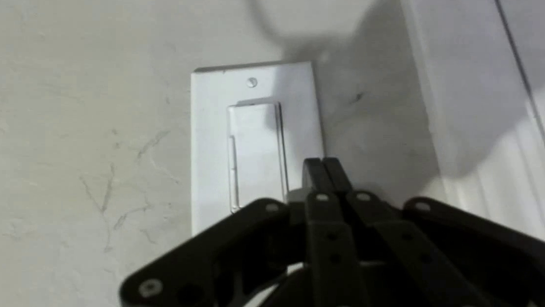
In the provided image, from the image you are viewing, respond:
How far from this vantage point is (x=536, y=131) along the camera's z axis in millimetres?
221

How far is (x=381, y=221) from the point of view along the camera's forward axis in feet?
0.363

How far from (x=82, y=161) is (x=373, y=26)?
212 mm

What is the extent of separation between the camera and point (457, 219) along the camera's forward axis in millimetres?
116

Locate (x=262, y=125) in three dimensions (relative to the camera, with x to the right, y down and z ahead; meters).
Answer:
(-0.006, -0.018, 0.223)

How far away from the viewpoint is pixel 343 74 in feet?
0.776

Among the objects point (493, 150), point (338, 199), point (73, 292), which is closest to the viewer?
point (338, 199)

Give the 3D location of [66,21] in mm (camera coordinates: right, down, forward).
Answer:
(-151, -96, 258)

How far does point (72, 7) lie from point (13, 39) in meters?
0.047

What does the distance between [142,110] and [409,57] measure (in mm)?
179

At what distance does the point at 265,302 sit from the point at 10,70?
25.9 cm

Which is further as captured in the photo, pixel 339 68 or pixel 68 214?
pixel 339 68

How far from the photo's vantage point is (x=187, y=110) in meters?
0.231

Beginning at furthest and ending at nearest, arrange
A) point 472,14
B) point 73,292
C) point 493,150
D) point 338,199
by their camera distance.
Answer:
point 472,14
point 493,150
point 73,292
point 338,199

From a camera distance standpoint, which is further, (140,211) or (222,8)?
(222,8)

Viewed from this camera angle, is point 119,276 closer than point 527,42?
Yes

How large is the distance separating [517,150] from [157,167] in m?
0.213

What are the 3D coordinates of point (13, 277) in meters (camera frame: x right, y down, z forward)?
(-0.146, 0.070, 0.198)

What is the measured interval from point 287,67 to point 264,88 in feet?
0.072

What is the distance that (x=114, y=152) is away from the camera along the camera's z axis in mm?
223

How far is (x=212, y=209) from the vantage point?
0.206 meters

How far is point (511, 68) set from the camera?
0.777 feet

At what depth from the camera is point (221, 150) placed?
0.718 ft
